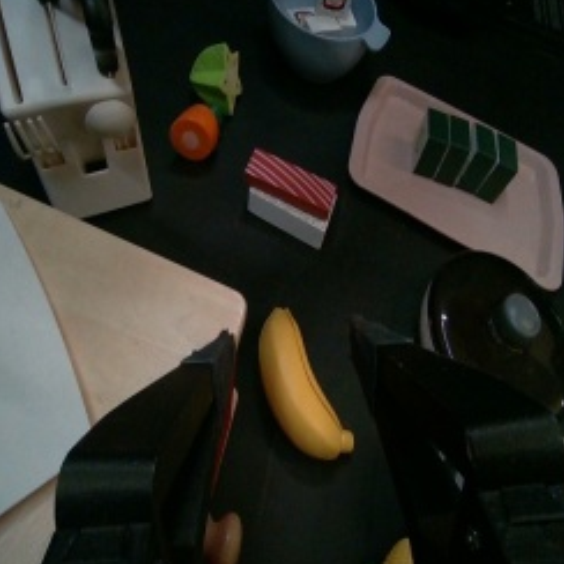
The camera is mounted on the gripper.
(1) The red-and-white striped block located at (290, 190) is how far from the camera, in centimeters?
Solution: Around 30.2 cm.
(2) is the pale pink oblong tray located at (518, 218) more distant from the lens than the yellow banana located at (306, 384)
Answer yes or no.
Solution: Yes
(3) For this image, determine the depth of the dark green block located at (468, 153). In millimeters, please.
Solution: Looks like 352 mm.
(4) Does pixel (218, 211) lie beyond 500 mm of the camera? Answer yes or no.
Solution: No
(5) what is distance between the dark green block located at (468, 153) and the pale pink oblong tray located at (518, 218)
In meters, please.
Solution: I get 0.086 m.
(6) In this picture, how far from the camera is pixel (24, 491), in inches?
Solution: That's 4.6 in.
